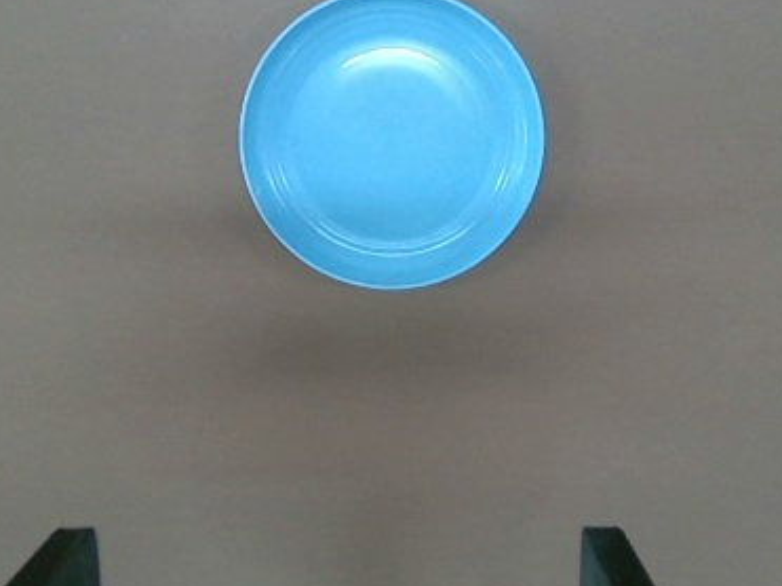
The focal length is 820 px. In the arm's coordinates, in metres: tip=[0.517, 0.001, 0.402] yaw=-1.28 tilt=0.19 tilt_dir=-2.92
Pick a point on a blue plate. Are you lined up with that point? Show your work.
Blue plate: pixel (391, 131)
Spot straight below the gripper: (385, 162)
Gap right in the image ≈ 0.004 m
Gap up in the image ≈ 0.021 m
Image right, in the arm's axes = (cos(yaw), sin(yaw)) = (cos(-1.28), sin(-1.28)) = (0.287, -0.958)
Image up, in the arm's axes = (-sin(yaw), cos(yaw)) = (0.958, 0.287)
Move = gap right * image right + gap up * image up = 0.004 * (0.287, -0.958) + 0.021 * (0.958, 0.287) = (0.021, 0.002) m
Target = tip + move = (0.517, 0.001) + (0.021, 0.002) = (0.538, 0.003) m
Distance to move = sqrt(0.021^2 + 0.002^2) = 0.021 m
Lined up (within 0.02 m)? 0.021 >= 0.02, so no
